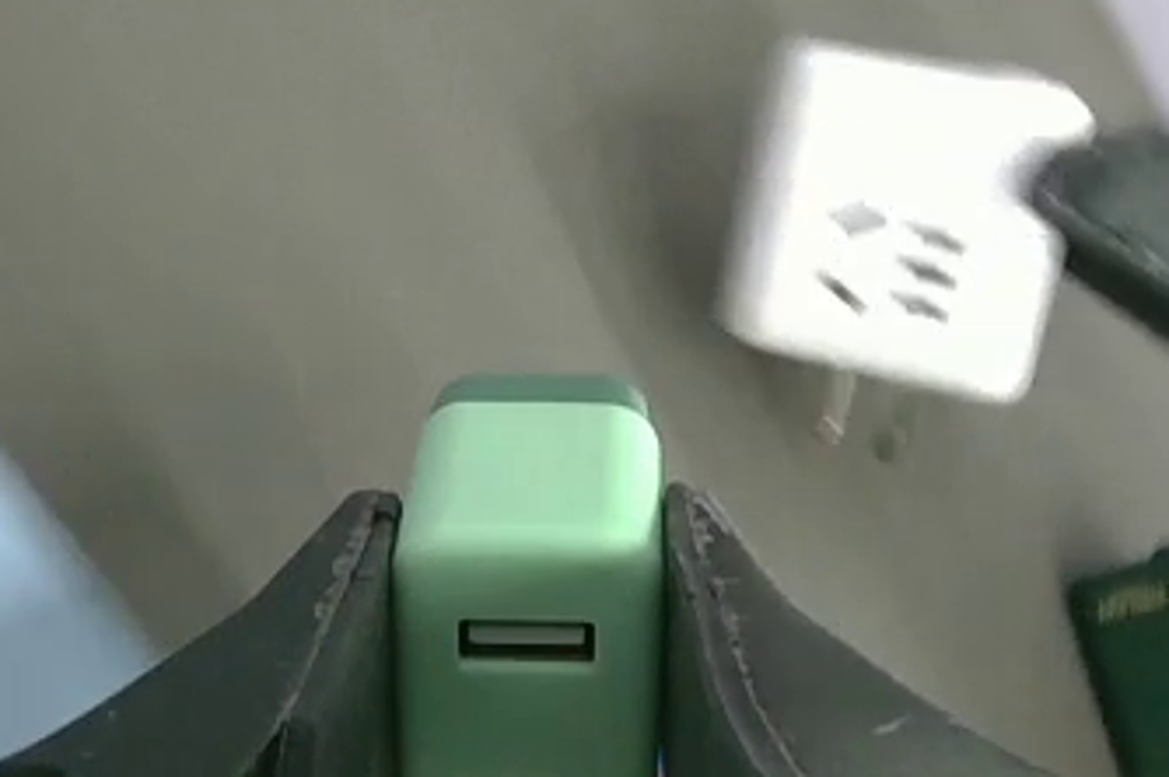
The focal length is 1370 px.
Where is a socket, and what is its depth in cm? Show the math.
Location: (894, 257)
Edges: (747, 179), (1057, 251)
Apparent span = sqrt((1057 - 747)^2 + (251 - 179)^2) = 318 px
Physical span: about 5.7 cm
Distance = focal length * physical span / apparent span = 1370 * 5.7 / 318 = 24.6 cm
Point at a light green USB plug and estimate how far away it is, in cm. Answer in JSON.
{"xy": [526, 642], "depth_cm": 12.7}
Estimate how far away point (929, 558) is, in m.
0.32
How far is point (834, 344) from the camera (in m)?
0.26
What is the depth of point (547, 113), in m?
0.29
